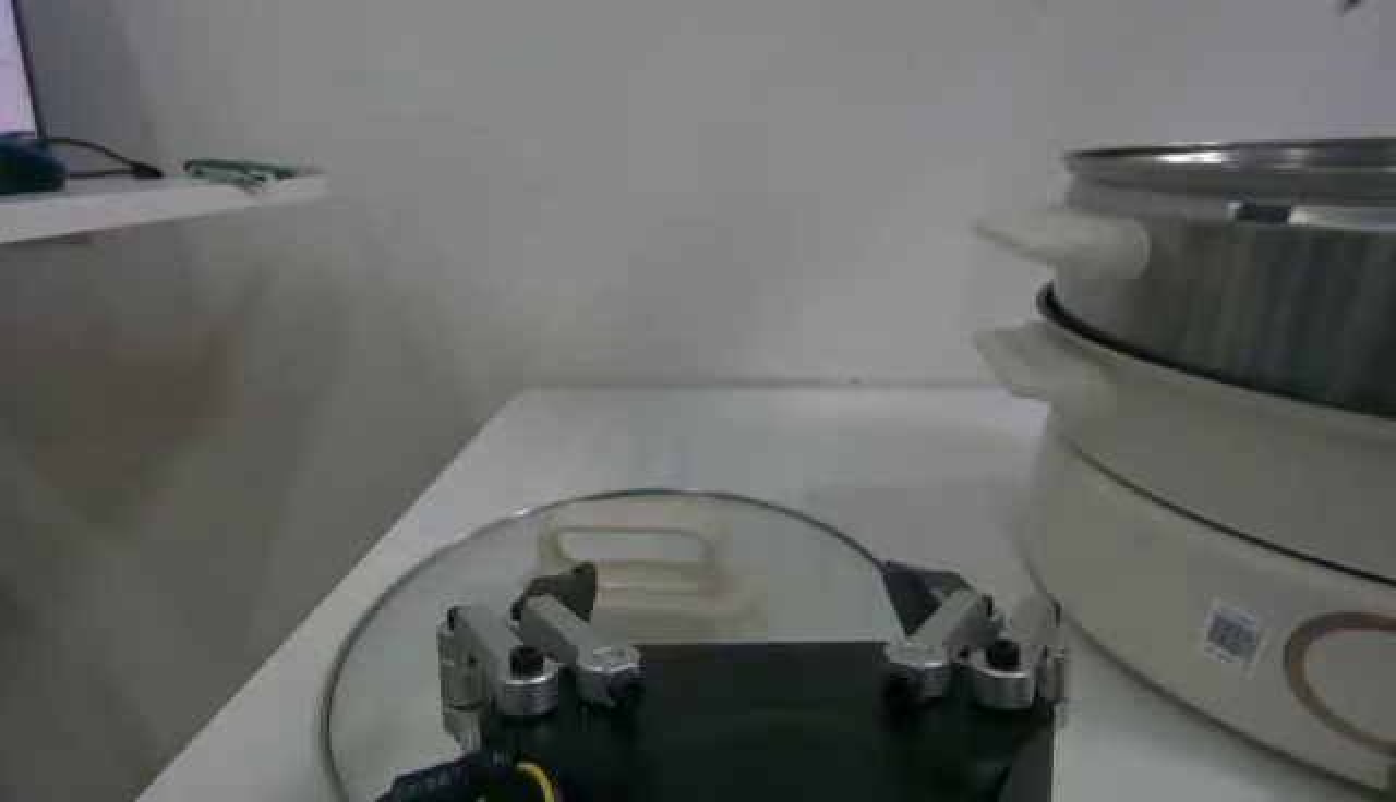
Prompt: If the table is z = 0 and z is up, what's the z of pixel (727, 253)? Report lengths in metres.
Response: 0.126 meters.

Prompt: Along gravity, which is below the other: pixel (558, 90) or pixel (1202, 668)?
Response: Pixel (1202, 668).

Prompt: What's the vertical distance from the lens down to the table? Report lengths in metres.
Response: 0.241 meters.

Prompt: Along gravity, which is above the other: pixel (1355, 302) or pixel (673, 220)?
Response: Pixel (1355, 302).

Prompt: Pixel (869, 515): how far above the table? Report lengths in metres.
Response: 0.000 meters.

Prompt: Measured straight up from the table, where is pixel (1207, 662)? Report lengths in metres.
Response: 0.042 meters.

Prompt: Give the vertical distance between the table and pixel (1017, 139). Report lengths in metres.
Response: 0.220 meters.

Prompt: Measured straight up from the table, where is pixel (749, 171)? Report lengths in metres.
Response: 0.197 meters.

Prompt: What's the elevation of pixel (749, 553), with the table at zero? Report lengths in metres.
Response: 0.000 meters.

